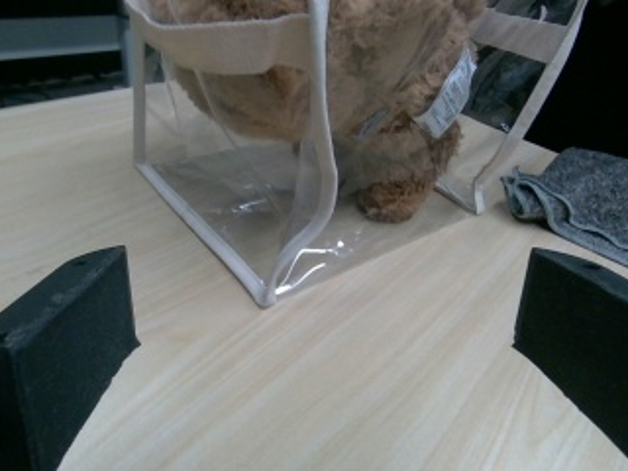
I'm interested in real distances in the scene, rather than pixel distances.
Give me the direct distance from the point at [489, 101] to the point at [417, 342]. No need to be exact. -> ~23 centimetres
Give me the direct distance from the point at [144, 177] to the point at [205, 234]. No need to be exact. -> ~10 centimetres
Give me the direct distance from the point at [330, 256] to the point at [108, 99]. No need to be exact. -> ~34 centimetres
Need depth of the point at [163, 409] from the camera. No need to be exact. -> ~21 centimetres
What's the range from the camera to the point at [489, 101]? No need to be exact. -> ~37 centimetres
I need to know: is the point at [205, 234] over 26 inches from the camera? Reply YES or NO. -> NO
